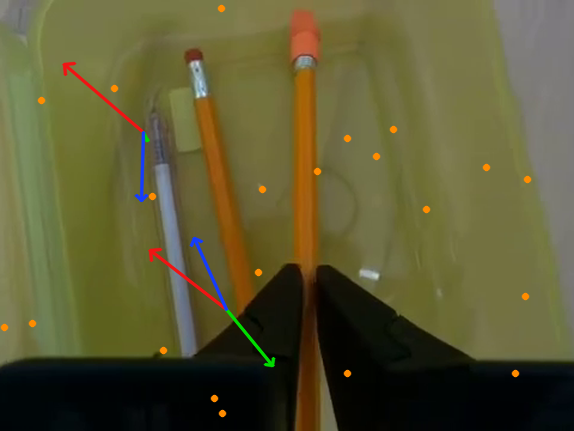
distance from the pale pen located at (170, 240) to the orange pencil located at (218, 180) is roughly 27 mm
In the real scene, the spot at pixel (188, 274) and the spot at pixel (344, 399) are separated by 76 mm, point to point.
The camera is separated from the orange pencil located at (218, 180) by 138 mm.
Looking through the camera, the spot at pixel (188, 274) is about 137 mm away.
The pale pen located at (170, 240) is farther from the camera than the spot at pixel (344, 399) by 55 mm.
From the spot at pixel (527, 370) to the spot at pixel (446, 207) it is 124 mm.
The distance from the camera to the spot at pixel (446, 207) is 152 mm.
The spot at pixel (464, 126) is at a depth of 157 mm.
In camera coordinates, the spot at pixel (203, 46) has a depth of 152 mm.
